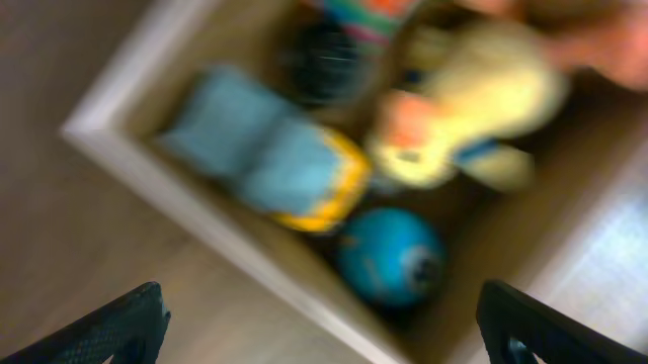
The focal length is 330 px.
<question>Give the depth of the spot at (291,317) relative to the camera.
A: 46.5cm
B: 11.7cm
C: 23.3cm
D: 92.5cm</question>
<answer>C</answer>
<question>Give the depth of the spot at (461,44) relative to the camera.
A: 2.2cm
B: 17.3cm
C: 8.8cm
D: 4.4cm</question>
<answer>B</answer>
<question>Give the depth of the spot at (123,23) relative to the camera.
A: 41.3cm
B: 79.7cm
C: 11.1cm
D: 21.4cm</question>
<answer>D</answer>
